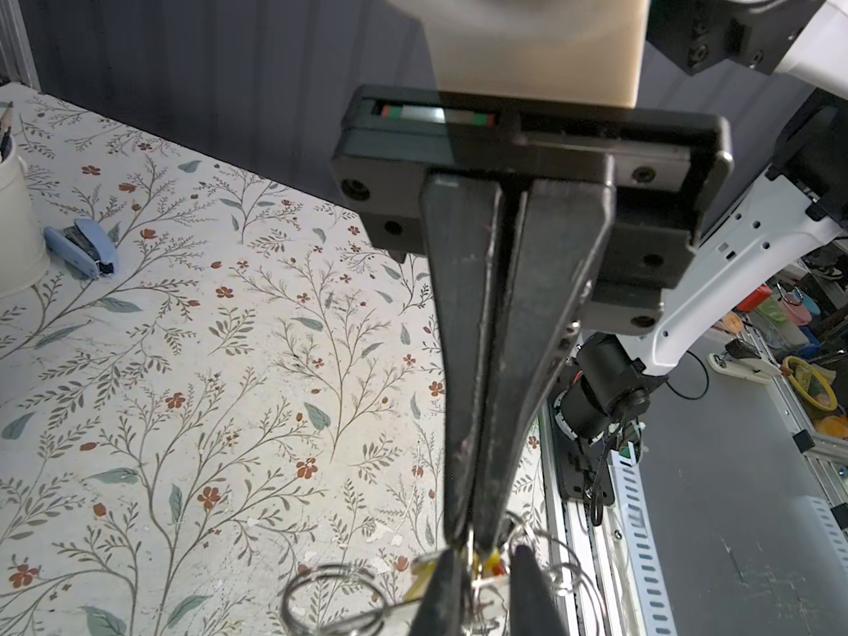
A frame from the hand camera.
What is the distance between the camera and the small blue stapler at <79, 244>? Use a full sentence.
From the viewpoint of this photo, the small blue stapler at <79, 244> is 0.422m away.

How far does the small blue stapler at <79, 244> extend at its longest? Use a full sentence.
The longest visible dimension of the small blue stapler at <79, 244> is 0.061m.

